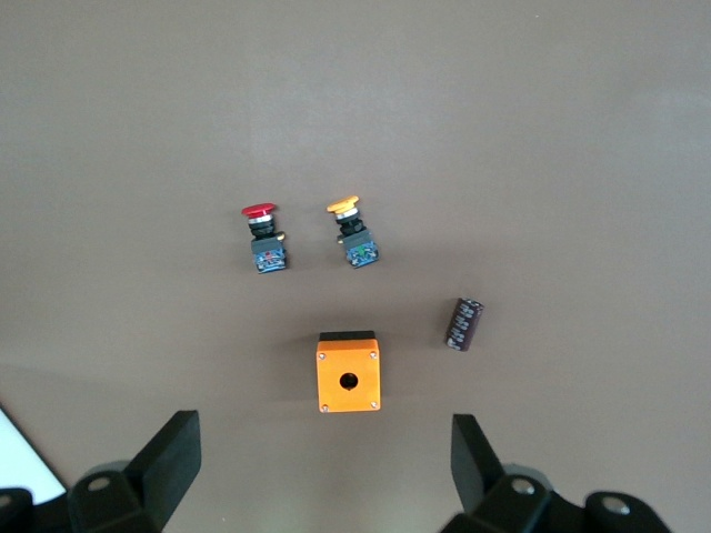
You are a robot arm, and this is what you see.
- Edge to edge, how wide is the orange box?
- 2.8 in
